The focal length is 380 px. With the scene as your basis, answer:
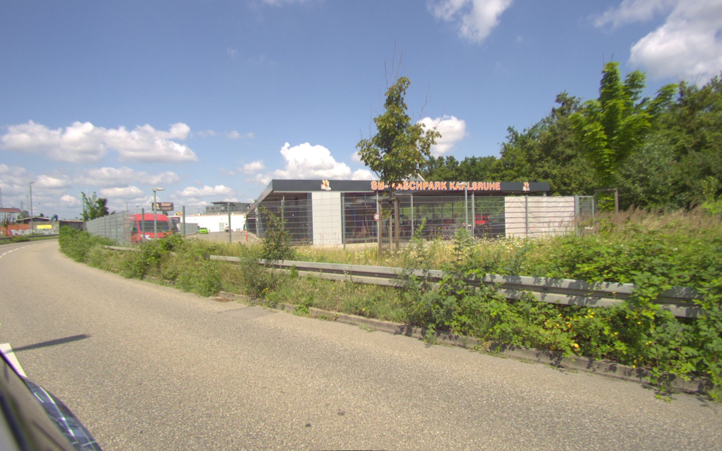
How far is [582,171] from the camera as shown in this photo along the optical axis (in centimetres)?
2986

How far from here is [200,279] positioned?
869 cm

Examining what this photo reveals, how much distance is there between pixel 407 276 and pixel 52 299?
27.3 ft

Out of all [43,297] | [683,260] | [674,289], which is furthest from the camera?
[43,297]

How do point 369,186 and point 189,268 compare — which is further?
point 369,186

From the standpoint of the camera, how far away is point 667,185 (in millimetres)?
21784

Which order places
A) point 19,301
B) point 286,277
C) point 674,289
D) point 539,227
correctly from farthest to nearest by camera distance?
point 539,227
point 19,301
point 286,277
point 674,289

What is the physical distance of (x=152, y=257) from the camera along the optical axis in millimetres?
11594

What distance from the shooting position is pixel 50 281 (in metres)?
12.1

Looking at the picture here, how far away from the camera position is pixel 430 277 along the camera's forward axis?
220 inches

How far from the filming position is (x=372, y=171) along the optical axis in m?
9.51

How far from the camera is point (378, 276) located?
635 cm

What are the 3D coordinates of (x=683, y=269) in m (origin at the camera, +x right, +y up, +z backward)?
(3.59, -0.48, -4.10)

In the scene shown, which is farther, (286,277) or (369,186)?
(369,186)

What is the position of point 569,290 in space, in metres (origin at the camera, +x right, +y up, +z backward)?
(2.57, -0.77, -4.52)

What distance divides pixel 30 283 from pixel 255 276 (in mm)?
8617

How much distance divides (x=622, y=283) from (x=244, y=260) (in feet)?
21.8

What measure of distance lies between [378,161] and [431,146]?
136 cm

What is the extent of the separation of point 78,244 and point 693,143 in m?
39.4

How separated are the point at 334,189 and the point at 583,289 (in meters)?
18.3

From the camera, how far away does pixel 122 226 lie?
19108 millimetres

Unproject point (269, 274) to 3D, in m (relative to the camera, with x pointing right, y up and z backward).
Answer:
(-1.85, -1.04, -8.02)

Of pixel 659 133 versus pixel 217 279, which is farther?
pixel 659 133
